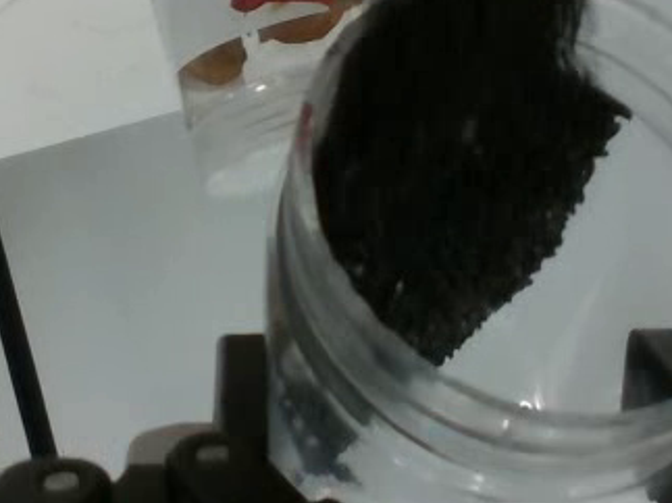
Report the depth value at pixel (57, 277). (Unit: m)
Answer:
Looks like 1.061 m.
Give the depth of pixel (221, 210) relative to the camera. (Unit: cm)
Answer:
Roughly 105.0 cm.
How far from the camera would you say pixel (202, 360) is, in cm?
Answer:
Roughly 104.9 cm.
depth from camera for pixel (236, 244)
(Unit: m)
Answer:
It's roughly 1.049 m from the lens.
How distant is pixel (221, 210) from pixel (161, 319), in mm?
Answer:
Roughly 105 mm in a straight line.
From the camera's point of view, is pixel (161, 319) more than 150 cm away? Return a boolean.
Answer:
false
